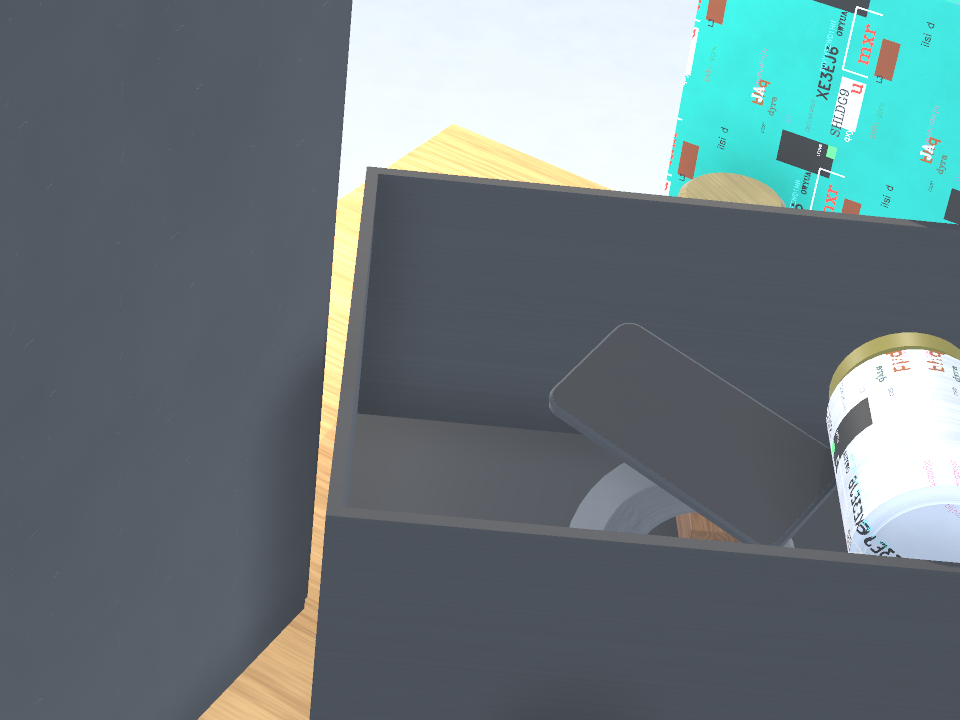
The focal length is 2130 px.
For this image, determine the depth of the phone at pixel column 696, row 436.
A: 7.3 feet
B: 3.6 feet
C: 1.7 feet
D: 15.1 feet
B
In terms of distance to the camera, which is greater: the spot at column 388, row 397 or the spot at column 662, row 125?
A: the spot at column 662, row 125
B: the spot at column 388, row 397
A
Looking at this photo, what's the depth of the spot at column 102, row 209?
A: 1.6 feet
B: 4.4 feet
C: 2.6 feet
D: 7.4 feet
C
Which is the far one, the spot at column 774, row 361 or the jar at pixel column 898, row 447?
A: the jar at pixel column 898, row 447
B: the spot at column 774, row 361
B
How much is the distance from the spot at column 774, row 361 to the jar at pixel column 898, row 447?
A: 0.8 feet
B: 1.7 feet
A
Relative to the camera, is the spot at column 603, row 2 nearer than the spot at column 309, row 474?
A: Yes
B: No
B
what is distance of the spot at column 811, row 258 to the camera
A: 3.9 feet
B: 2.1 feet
A
